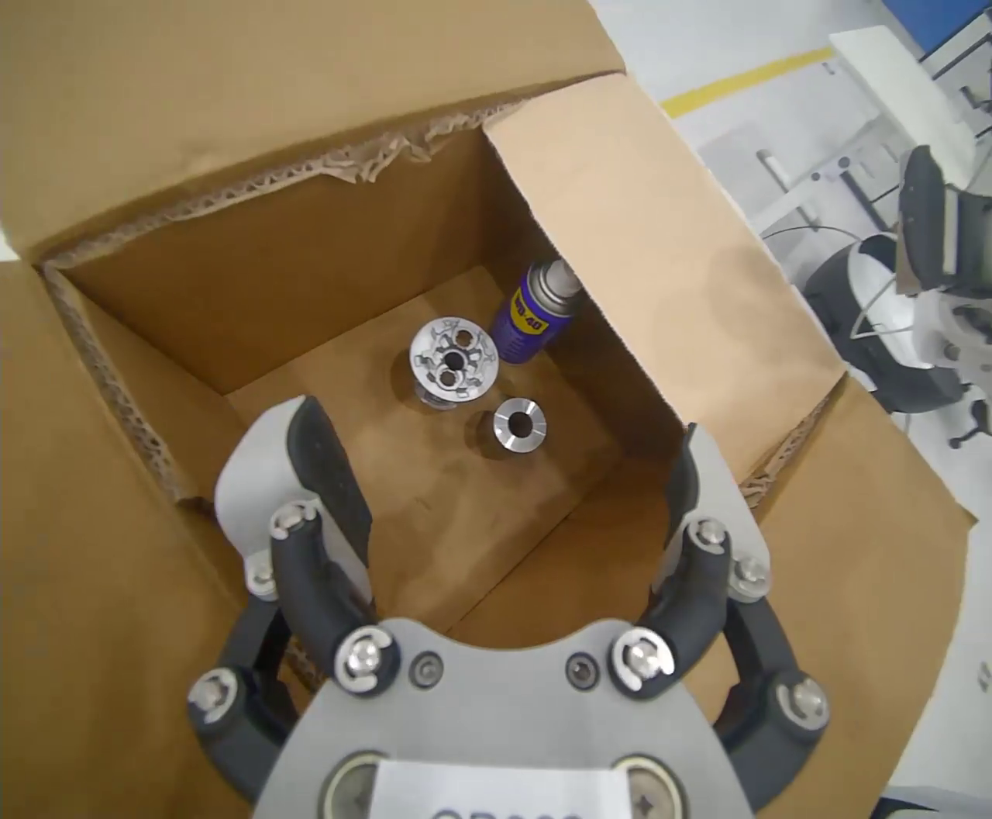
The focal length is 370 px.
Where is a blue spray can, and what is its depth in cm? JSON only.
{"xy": [545, 299], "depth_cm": 22.8}
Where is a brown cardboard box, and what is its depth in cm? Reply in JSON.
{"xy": [242, 205], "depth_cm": 13.8}
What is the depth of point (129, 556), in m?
0.094
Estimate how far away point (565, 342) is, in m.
0.310
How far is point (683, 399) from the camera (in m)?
0.192
